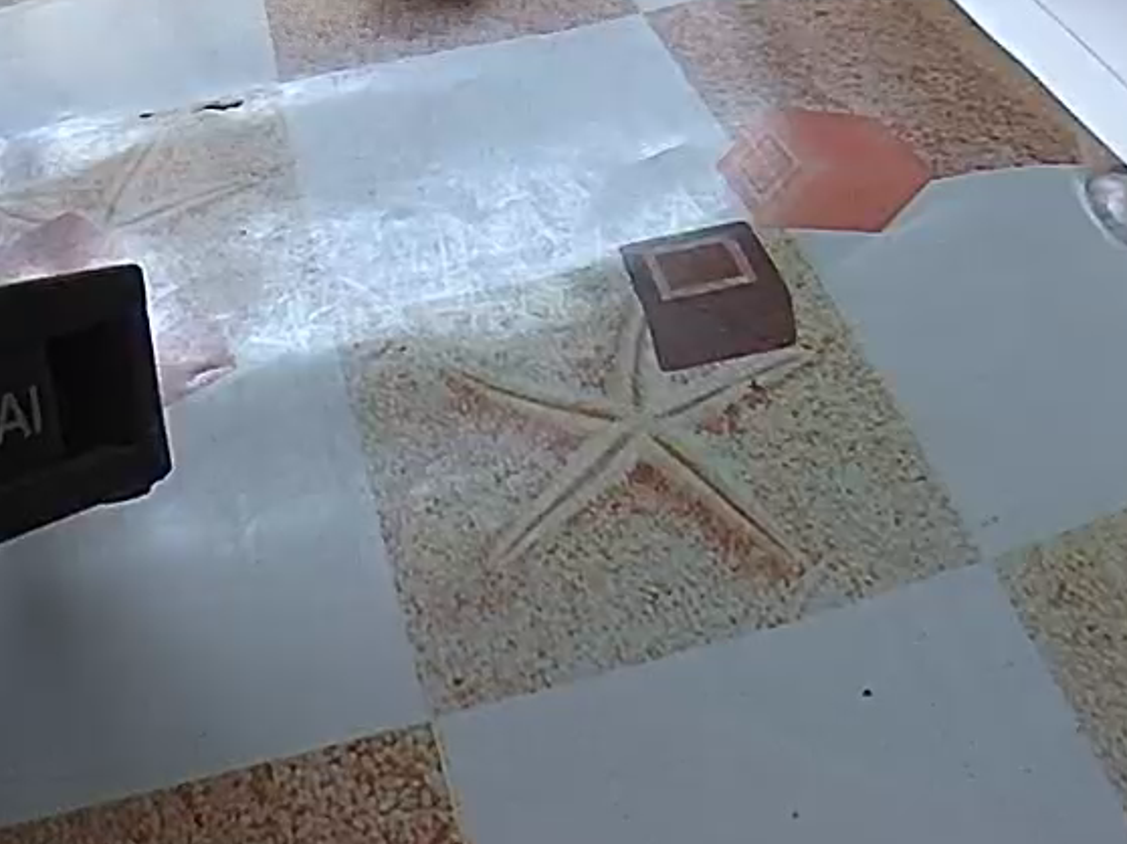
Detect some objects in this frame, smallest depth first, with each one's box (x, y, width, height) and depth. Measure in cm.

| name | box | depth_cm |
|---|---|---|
| brown square box | [347, 240, 624, 471] | 14.6 |
| brown square box | [620, 220, 178, 154] | 16.6 |

